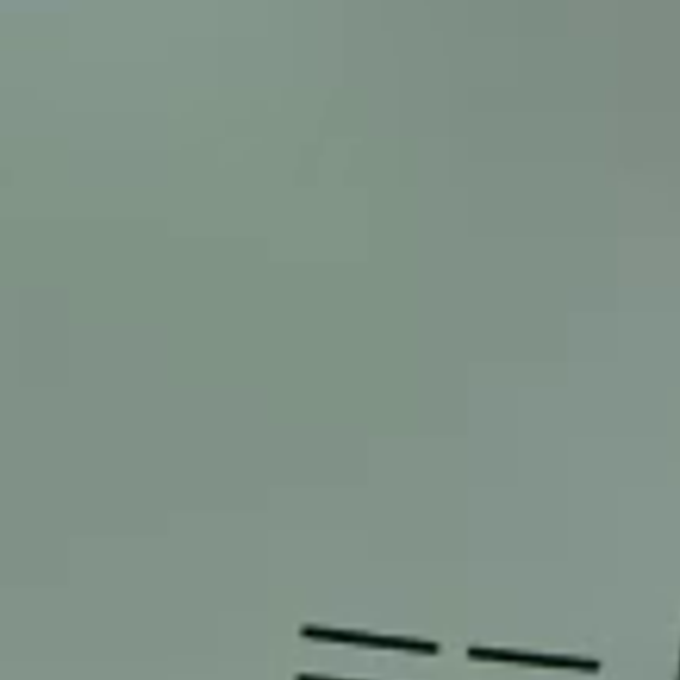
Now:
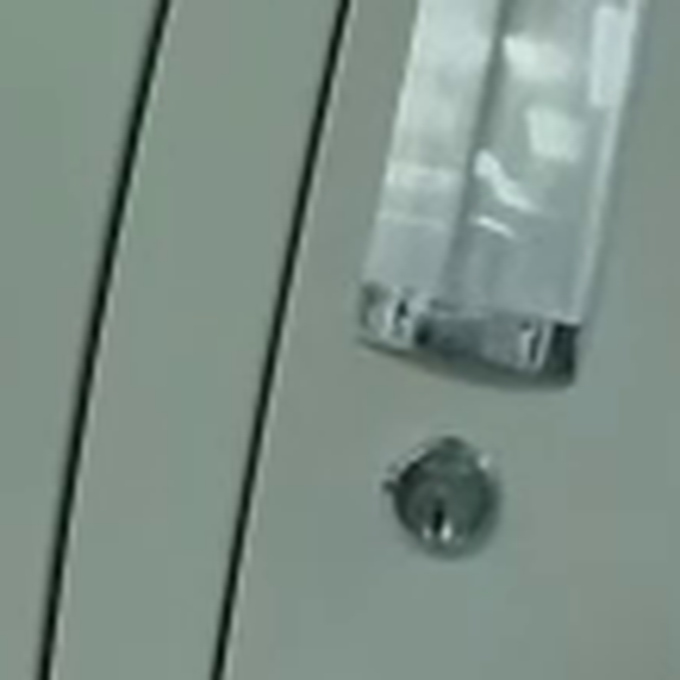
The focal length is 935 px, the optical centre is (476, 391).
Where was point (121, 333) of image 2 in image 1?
out of view
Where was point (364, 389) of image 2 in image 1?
out of view
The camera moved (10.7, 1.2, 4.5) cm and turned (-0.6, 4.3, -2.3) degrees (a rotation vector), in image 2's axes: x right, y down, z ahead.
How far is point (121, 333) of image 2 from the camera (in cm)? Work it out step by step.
Match in image 1: out of view, so can't triangulate
Estimated depth ~ 15.8 cm
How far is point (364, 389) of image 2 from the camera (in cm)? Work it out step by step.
Match in image 1: out of view, so can't triangulate
Estimated depth ~ 16.6 cm
